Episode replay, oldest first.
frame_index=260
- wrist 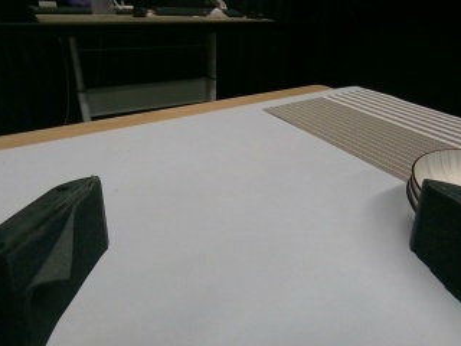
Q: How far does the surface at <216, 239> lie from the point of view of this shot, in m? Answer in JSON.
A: {"estimate_m": 0.261}
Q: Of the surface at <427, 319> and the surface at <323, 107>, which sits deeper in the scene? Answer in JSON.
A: {"estimate": "surface at <323, 107>"}
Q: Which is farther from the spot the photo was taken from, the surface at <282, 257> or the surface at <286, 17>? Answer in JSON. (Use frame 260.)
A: {"estimate": "surface at <286, 17>"}
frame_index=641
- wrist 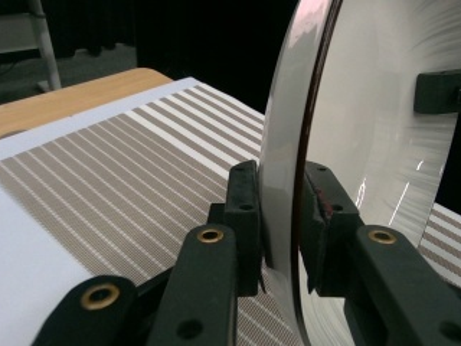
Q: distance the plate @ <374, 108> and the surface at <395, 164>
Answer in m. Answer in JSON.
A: {"estimate_m": 0.043}
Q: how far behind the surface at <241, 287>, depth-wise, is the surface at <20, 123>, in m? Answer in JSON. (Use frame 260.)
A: {"estimate_m": 1.256}
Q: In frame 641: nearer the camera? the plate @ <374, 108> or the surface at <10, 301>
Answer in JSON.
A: {"estimate": "plate @ <374, 108>"}
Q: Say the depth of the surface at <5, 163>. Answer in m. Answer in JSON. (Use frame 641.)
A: {"estimate_m": 0.301}
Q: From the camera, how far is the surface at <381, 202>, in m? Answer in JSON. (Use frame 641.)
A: {"estimate_m": 0.192}
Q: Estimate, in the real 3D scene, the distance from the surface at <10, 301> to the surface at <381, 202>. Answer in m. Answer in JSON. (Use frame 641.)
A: {"estimate_m": 0.248}
